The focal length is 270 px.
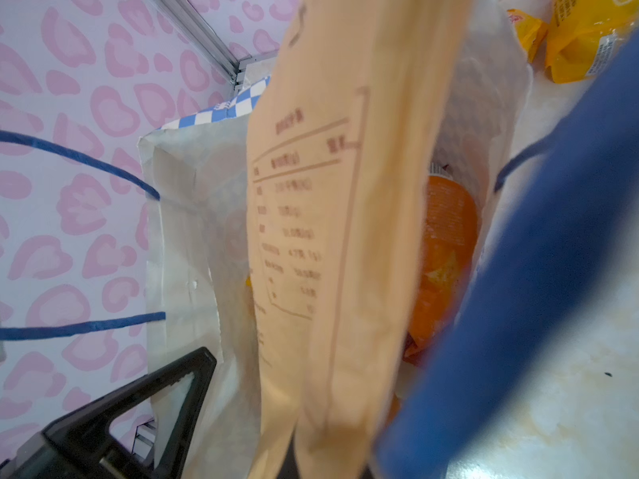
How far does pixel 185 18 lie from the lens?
0.52 metres

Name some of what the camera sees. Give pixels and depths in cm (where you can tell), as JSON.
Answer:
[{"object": "blue cord handle", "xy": [564, 269]}, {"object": "orange packet", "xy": [443, 256], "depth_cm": 18.2}, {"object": "tan pouch", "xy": [336, 207]}]

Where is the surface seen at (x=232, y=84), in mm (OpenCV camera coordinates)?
(-206, -344, 640)

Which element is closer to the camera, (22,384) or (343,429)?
(343,429)

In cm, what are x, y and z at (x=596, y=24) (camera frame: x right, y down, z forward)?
(27.3, -19.9, 26.2)

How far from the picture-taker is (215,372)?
0.637ft

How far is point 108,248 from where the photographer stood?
450 mm

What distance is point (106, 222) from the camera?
0.45m

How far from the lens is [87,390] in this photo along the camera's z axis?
433 millimetres

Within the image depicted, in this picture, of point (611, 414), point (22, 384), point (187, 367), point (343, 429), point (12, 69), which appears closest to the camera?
point (343, 429)

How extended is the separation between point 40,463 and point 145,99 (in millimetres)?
542

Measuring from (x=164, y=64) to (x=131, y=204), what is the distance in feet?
0.84

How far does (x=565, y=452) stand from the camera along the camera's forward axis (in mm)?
259

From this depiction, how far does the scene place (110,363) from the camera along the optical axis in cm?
46.1

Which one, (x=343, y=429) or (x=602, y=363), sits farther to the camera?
(x=602, y=363)

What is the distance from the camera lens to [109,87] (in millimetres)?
439

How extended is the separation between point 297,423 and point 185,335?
14.1cm

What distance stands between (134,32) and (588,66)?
0.65 m
